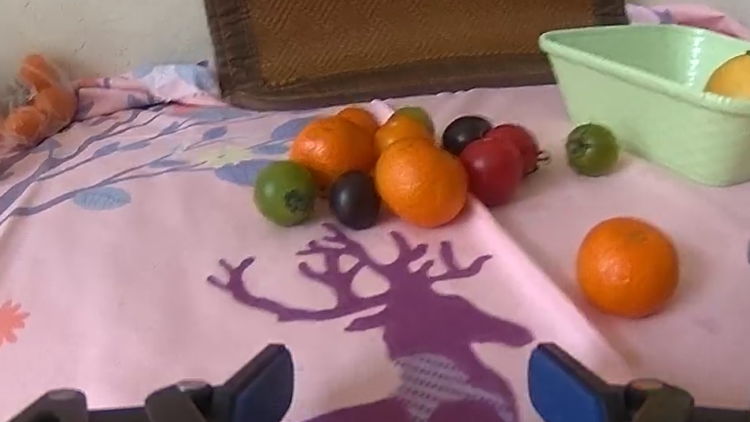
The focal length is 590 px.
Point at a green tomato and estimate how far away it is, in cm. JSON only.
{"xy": [592, 149], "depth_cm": 29.2}
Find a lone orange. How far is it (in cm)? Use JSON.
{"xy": [627, 265], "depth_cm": 19.3}
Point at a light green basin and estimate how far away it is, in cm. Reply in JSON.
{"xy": [673, 135], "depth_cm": 29.3}
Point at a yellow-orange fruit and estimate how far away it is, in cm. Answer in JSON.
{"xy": [749, 76], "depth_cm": 29.7}
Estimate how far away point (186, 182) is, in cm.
30.7
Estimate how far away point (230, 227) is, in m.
0.26
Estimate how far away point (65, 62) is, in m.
0.45
